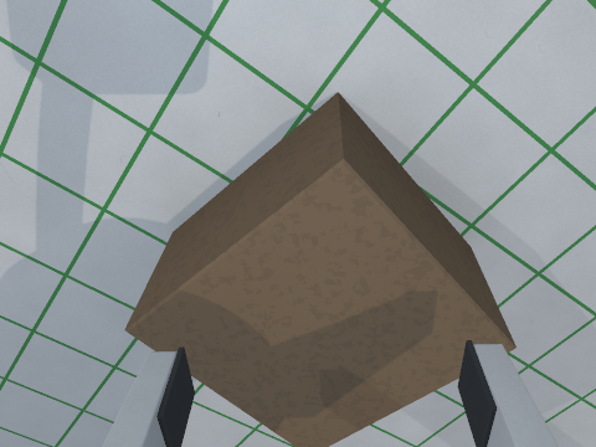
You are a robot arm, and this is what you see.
The surface at 373,14 and the surface at 22,371 differ in depth, and the closer of them is the surface at 373,14.
The distance from the camera to the surface at 561,240 comes out to 18.3 cm.
The distance between the lens and the box at 319,287 is 13.1 cm.
For the surface at 201,306 versus the surface at 221,402, closer to the camera is the surface at 201,306.
The surface at 344,349 sits 14.3 cm from the camera.
